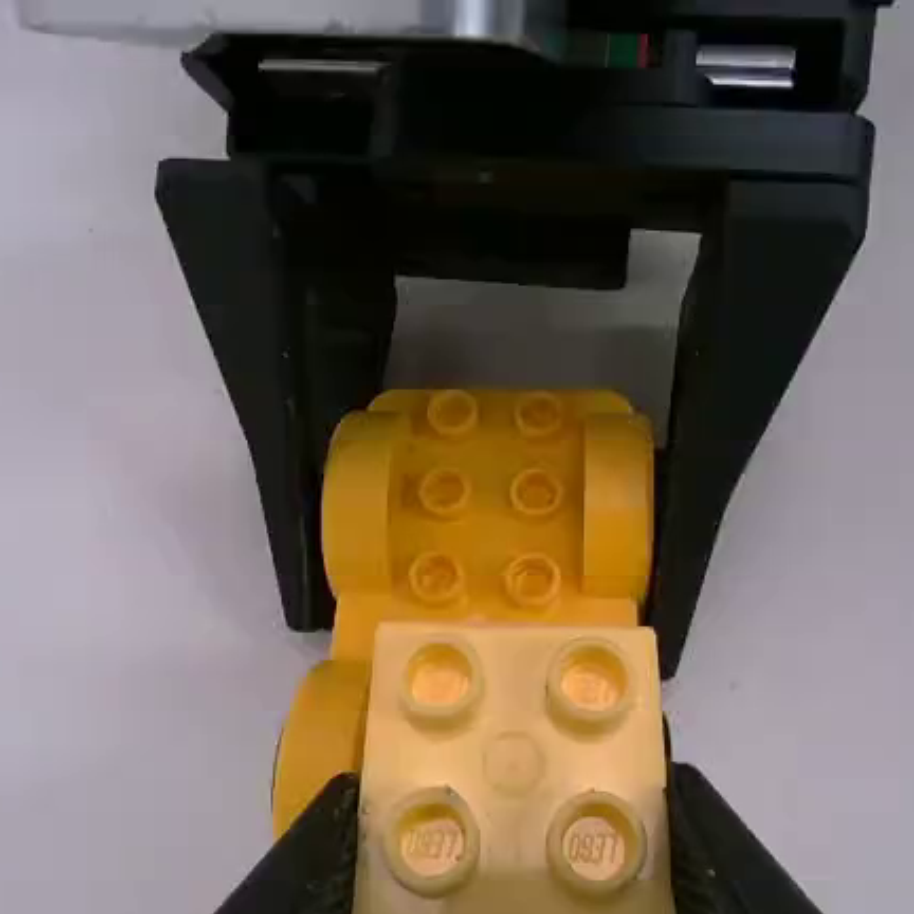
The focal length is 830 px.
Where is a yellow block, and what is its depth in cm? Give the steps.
Position in the image: (515, 887)
Edge pixels: (360, 819), (665, 819)
Size in the image = 665 − 360 = 305 px
Physical size ≈ 3.1 cm
Distance from the camera = focal length × physical size / size in the image = 830 × 3.1 / 305 = 8.4 cm
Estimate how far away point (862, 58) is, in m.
0.113
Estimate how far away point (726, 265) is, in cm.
11.3
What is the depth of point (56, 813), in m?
0.148
